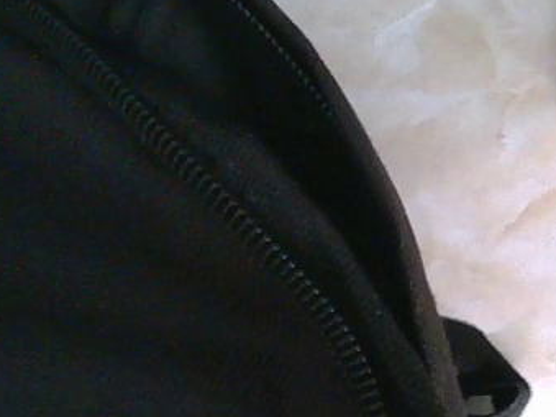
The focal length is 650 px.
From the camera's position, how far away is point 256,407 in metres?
0.130

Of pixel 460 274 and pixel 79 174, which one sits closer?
pixel 79 174

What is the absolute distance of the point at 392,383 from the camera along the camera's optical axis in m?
0.087

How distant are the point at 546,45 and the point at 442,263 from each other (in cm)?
6.9

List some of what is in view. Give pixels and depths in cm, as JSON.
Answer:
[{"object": "large soft black fabric backpack", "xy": [45, 278], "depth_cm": 13.7}]

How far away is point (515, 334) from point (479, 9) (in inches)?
3.71

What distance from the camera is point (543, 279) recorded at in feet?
0.594

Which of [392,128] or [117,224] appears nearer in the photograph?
[117,224]

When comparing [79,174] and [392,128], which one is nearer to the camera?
[79,174]

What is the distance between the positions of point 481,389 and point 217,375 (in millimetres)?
86

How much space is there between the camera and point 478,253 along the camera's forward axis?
0.184m

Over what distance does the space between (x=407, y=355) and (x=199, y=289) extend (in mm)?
55

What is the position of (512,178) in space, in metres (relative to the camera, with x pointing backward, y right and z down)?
(-0.181, 0.068, -0.009)

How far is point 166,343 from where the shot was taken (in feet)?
0.445

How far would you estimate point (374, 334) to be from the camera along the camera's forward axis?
0.288 ft

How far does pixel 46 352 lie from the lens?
139 millimetres

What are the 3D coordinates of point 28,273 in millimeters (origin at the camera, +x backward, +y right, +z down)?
(-137, -50, 13)

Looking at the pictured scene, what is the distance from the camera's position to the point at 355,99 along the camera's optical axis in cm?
18.7
